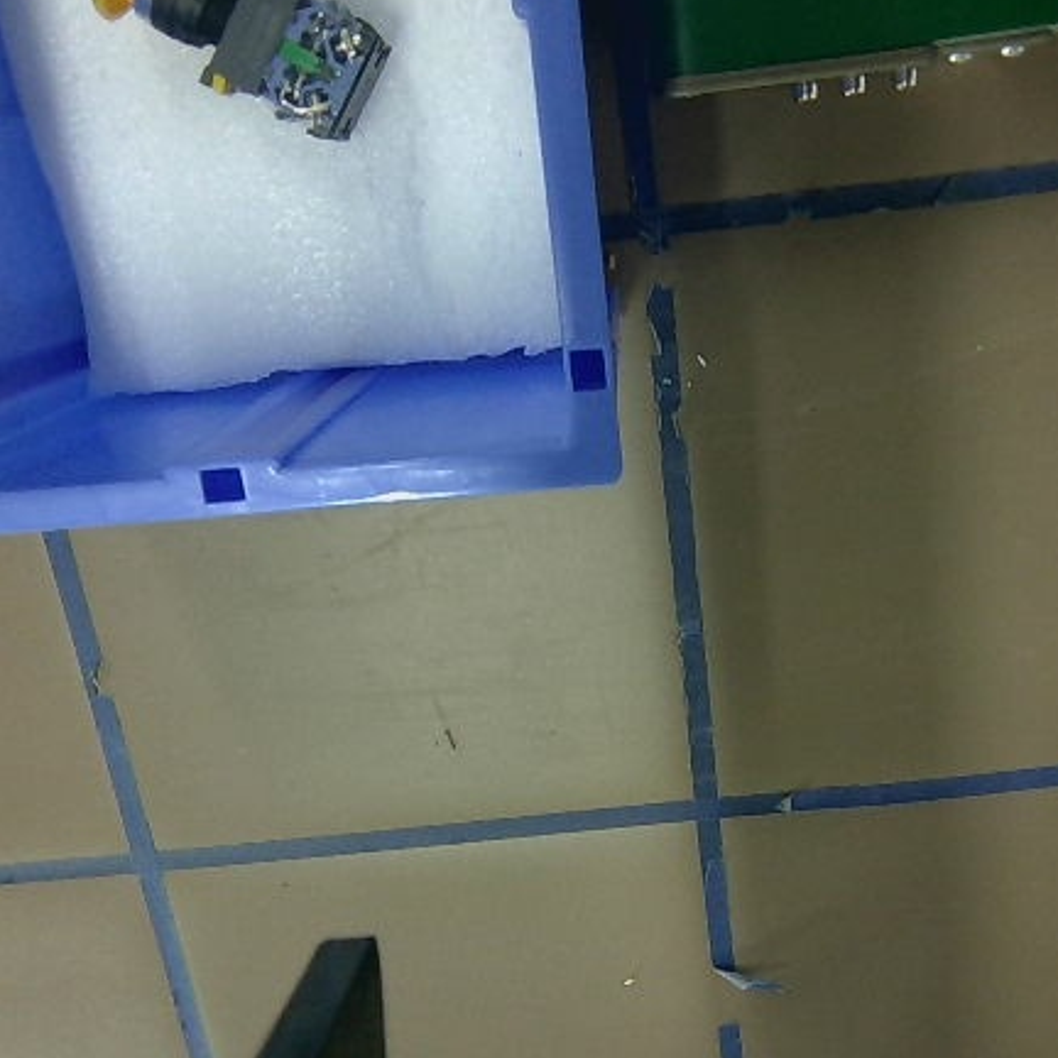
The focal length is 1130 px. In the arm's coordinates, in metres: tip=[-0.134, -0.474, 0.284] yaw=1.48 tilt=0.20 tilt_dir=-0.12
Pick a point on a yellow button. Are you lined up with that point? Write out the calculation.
Yellow button: at (246, 25)
Spot straight below the gripper: (667, 479)
Offset right in the picture ≈ -0.125 m
Offset up in the picture ≈ 0.152 m
Picture right, in the arm's axes = (cos(yaw), sin(yaw)) = (cos(1.48), sin(1.48)) = (0.091, 0.996)
Picture up, in the arm's axes = (-sin(yaw), cos(yaw)) = (-0.996, 0.091)
Move = offset right × picture right + offset up × picture up = -0.125 × (0.091, 0.996) + 0.152 × (-0.996, 0.091) = (-0.163, -0.111) m
Goal = tip + move = (-0.134, -0.474) + (-0.163, -0.111) = (-0.297, -0.585) m
Distance to move = √((-0.163)² + (-0.111)²) = 0.197 m
Lined up (within 0.02 m)? 0.197 ≥ 0.02, so no
